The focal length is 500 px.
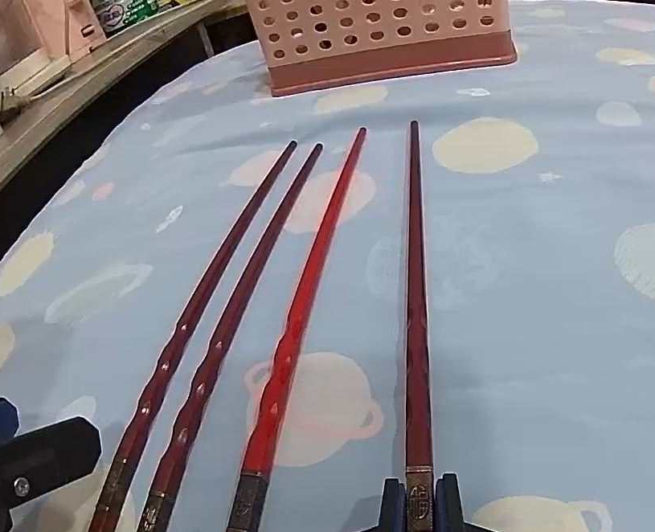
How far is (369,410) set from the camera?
0.144m

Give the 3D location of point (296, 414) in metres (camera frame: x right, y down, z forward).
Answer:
(-0.010, 0.046, 0.151)

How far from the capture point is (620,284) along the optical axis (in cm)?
15.0

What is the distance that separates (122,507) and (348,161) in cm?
18.9

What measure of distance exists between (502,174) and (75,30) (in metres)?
0.767

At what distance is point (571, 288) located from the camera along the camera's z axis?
0.508 ft

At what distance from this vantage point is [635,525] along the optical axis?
0.301 ft

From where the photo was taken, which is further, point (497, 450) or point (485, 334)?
point (485, 334)

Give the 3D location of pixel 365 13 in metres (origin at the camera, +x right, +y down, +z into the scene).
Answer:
(0.018, -0.179, 0.319)

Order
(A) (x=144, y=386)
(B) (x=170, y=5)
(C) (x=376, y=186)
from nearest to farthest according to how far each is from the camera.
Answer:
1. (A) (x=144, y=386)
2. (C) (x=376, y=186)
3. (B) (x=170, y=5)

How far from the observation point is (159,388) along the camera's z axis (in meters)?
0.178

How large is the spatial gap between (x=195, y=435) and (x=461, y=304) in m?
0.100

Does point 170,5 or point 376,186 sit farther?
point 170,5

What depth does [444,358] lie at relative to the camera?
0.490 ft

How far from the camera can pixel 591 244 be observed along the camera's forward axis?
0.167 meters

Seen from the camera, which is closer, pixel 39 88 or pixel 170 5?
pixel 39 88

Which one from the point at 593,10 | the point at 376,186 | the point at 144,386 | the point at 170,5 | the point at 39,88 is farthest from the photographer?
the point at 170,5

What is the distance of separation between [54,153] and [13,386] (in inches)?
11.60

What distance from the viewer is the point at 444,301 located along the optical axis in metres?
0.167

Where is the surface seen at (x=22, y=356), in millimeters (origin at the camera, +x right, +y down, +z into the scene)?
(-170, 38, 235)

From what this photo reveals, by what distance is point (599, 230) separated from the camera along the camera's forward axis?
172mm

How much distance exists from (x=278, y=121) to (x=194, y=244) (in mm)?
125

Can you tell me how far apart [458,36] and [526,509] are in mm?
310
